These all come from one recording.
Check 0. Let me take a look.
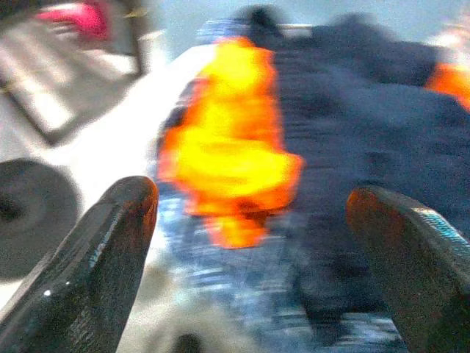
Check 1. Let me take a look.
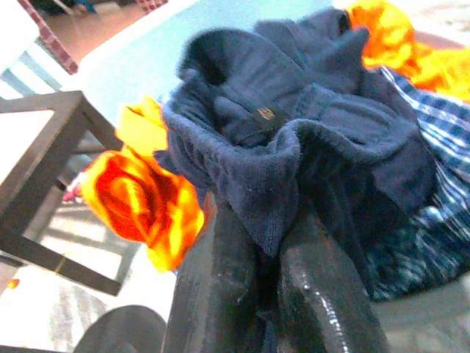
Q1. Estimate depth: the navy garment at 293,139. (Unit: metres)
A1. Around 0.066 metres.

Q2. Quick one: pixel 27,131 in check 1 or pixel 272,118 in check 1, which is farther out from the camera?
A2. Pixel 27,131 in check 1, I'd say.

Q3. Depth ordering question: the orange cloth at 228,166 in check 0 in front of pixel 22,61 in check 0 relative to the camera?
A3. yes

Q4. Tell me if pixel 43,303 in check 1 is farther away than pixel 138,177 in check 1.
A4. yes

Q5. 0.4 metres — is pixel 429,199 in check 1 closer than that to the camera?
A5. yes

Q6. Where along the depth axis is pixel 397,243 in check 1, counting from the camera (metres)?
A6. Roughly 0.197 metres from the viewpoint.

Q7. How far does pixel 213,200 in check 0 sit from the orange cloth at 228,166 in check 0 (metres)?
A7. Around 0.025 metres.

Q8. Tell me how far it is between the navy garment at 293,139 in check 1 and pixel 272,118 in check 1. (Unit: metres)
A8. It comes to 0.052 metres.

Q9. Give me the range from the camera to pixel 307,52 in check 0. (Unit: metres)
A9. 0.266 metres, roughly.

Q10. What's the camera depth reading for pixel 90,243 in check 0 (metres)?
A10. Close to 0.062 metres.

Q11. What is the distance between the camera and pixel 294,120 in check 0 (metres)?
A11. 0.212 metres from the camera.

